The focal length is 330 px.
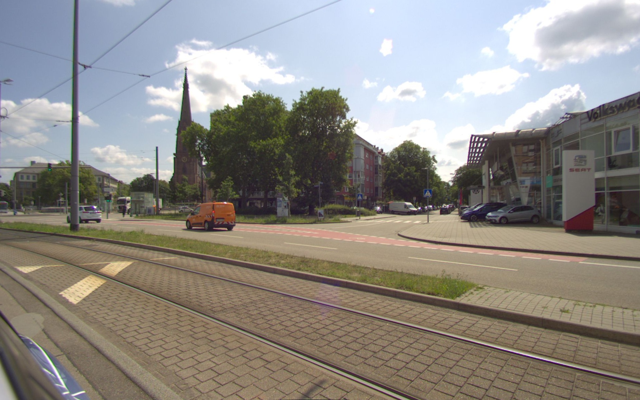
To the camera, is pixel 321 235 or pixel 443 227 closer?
pixel 321 235

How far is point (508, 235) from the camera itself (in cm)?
1797

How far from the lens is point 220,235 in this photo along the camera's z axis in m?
18.7

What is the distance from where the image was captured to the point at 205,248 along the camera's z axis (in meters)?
11.1

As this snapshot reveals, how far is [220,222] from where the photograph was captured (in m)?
19.9

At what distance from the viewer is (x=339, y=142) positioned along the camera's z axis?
48.6m

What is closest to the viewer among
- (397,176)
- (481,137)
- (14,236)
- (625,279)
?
(625,279)

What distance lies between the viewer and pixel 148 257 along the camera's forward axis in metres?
9.75

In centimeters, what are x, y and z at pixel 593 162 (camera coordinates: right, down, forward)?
(1607, -205, 1917)

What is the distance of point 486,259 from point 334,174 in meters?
42.8

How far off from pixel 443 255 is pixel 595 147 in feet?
58.3

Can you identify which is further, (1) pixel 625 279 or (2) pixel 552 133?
(2) pixel 552 133

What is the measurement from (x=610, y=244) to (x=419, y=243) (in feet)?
23.2

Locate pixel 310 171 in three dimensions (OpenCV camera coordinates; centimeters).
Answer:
(-76, -447, 5599)

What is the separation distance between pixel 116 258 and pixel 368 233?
15152mm

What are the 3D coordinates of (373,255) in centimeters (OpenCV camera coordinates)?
(195, 182, 1103)

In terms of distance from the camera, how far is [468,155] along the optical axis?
3823 cm

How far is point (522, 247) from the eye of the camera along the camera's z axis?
1290cm

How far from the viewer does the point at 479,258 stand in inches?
408

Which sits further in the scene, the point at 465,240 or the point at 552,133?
the point at 552,133

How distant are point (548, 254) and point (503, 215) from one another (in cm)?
1681

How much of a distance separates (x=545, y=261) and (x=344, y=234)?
463 inches

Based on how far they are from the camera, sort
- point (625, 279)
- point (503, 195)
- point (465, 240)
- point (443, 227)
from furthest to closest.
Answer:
point (503, 195) > point (443, 227) > point (465, 240) > point (625, 279)
